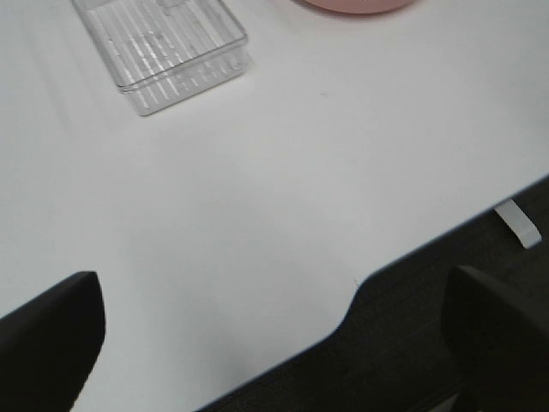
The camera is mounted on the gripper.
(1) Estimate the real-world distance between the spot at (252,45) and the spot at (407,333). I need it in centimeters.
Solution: That's roughly 84.5 centimeters.
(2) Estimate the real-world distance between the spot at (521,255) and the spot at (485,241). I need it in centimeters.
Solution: That's roughly 9.3 centimeters.
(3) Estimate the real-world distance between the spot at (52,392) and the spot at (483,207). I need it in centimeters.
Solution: That's roughly 35.8 centimeters.
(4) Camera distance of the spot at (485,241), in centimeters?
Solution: Approximately 114.6 centimeters.
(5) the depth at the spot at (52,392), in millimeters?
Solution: 95 millimeters, roughly.
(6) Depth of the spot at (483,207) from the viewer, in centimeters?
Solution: Somewhere near 36.8 centimeters.
